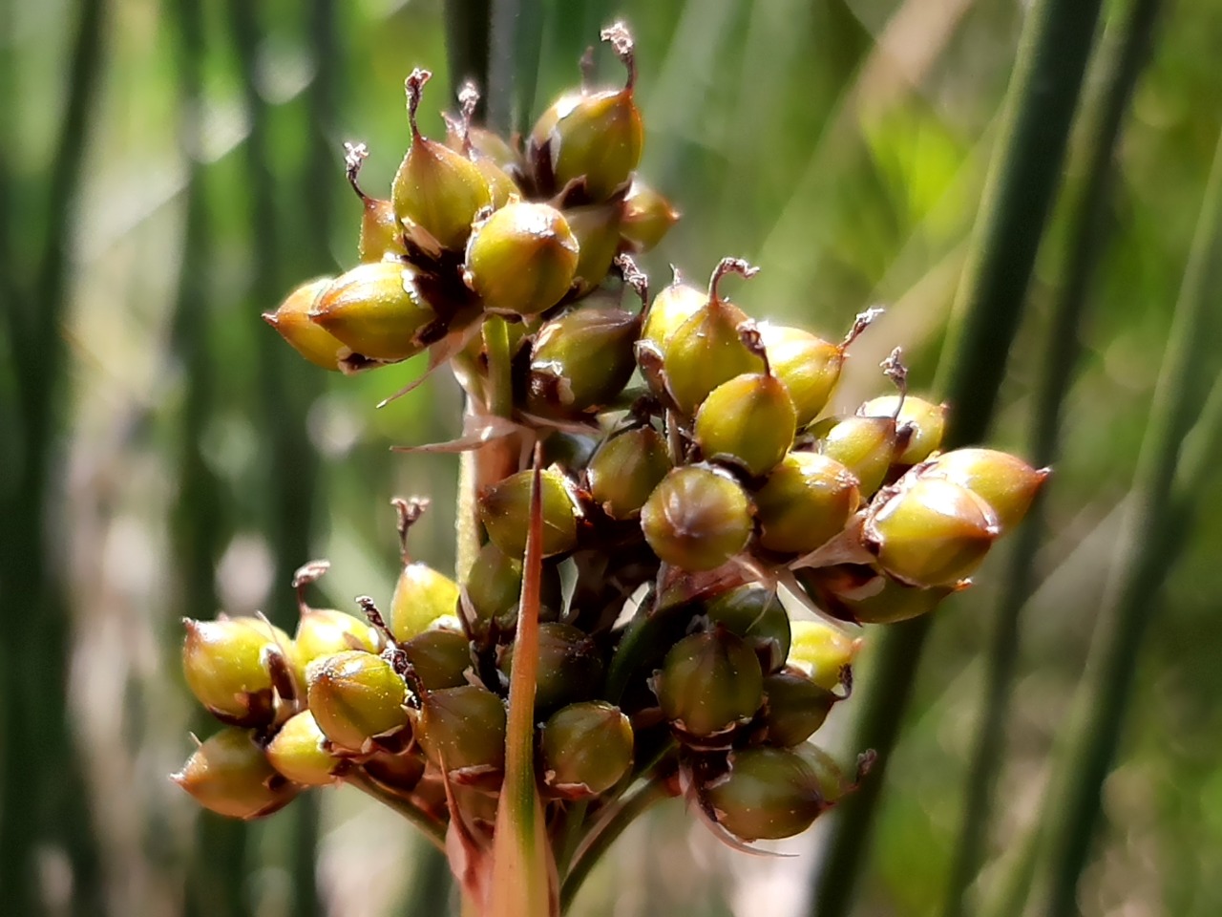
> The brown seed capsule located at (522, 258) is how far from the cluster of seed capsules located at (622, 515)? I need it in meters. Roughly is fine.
roughly 0.01 meters
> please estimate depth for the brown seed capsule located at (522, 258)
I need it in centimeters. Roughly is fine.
Depth: 6 centimeters.
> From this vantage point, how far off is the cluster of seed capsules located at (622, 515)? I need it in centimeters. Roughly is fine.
Maybe 7 centimeters.
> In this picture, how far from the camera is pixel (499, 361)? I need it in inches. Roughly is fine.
Its depth is about 3 inches.
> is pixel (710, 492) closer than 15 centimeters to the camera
yes
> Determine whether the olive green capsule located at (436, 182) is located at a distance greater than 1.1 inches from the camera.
yes
